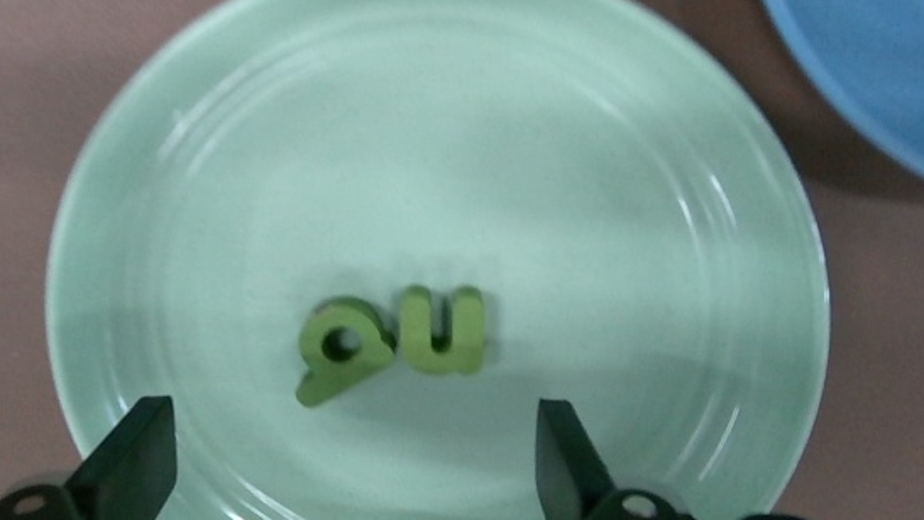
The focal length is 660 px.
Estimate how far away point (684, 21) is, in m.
0.17
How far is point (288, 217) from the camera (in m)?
0.18
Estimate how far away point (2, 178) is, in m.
0.19
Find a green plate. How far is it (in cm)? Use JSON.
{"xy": [381, 124], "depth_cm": 17.6}
